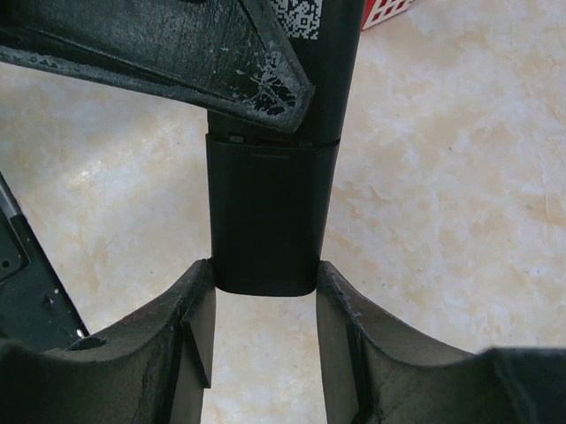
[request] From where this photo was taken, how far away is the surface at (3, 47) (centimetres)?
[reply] 7.6 centimetres.
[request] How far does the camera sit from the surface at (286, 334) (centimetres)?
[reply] 36.5 centimetres.
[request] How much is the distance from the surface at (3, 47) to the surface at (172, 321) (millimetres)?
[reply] 67 millimetres.
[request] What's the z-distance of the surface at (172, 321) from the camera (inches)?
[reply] 3.4 inches.
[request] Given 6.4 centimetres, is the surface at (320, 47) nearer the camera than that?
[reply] No.
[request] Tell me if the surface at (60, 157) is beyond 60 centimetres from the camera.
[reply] No.
